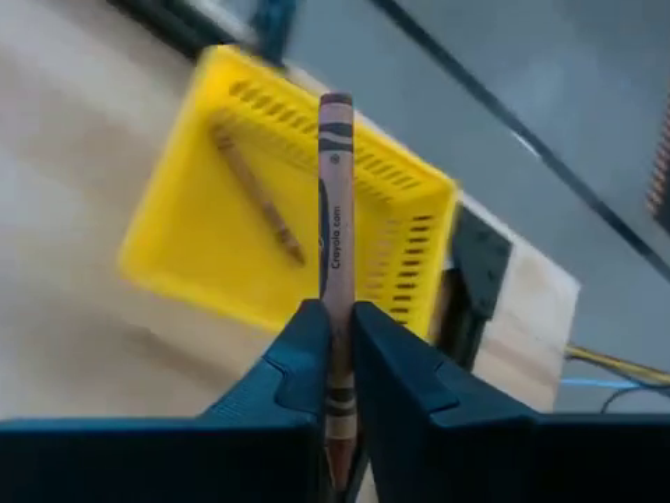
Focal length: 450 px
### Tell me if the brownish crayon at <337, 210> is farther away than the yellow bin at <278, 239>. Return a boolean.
False

